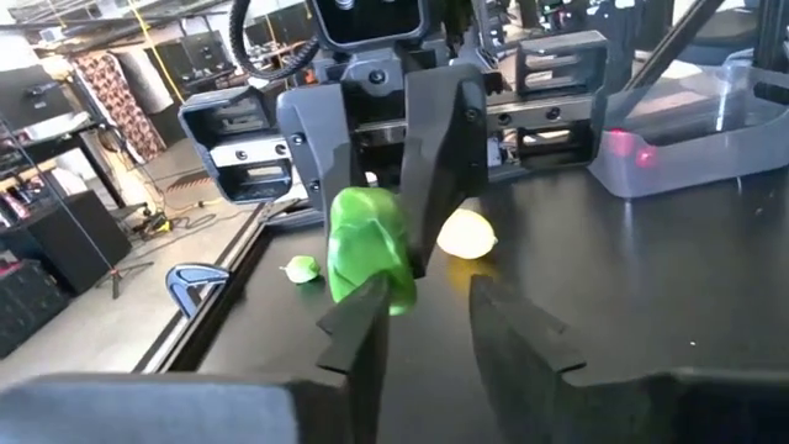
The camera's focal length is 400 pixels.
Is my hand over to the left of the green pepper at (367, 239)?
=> No
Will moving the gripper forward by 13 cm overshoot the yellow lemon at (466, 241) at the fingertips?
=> No
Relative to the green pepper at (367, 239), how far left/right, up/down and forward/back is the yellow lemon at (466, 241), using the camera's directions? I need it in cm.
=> 7.9 cm to the right; 1.2 cm down; 30.9 cm forward
